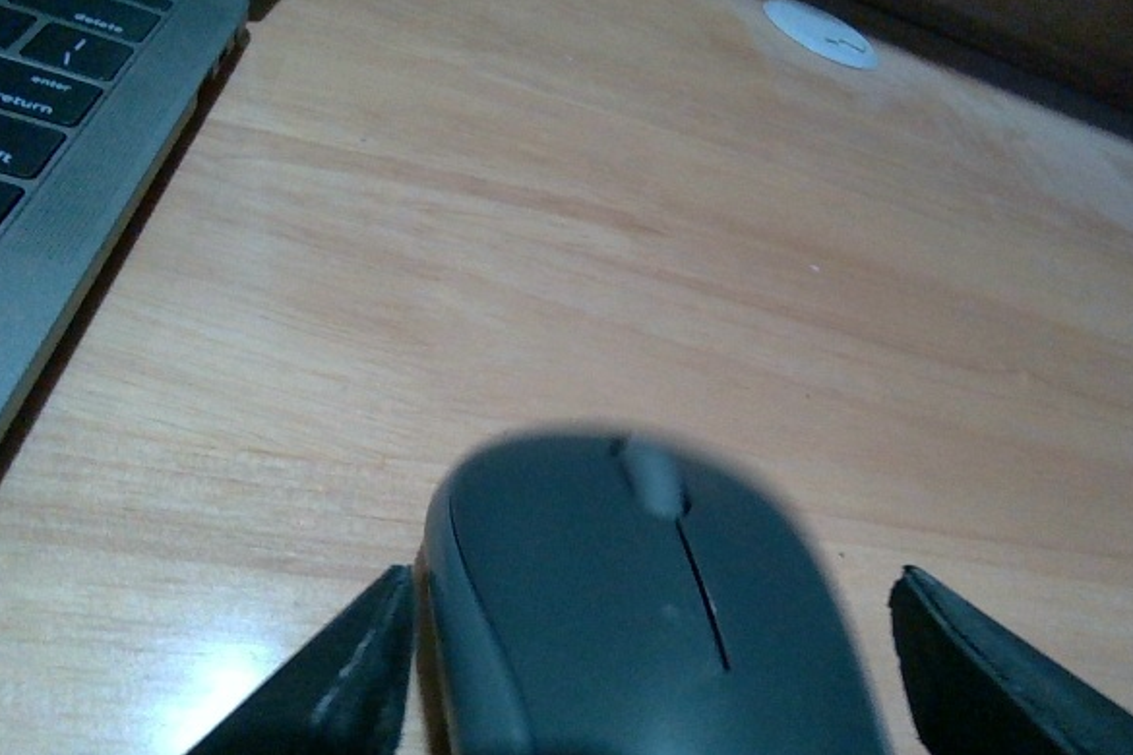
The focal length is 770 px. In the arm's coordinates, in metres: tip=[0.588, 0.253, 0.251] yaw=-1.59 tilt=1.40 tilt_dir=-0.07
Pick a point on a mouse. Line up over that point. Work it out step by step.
Mouse: pixel (643, 703)
Spot straight below the gripper: (644, 596)
Error right in the image ≈ -0.002 m
Error up in the image ≈ -0.016 m
Image right, in the arm's axes = (cos(yaw), sin(yaw)) = (cos(-1.59), sin(-1.59)) = (-0.019, -1.000)
Image up, in the arm's axes = (-sin(yaw), cos(yaw)) = (1.000, -0.019)
Move = error right * image right + error up * image up = -0.002 * (-0.019, -1.000) + (-0.016) * (1.000, -0.019) = (-0.016, 0.002) m
Target = tip + move = (0.588, 0.253) + (-0.016, 0.002) = (0.572, 0.255) m
Length of the move = sqrt((-0.016)^2 + 0.002^2) = 0.016 m
Lined up already (within 0.02 m)? 0.016 < 0.02, so yes
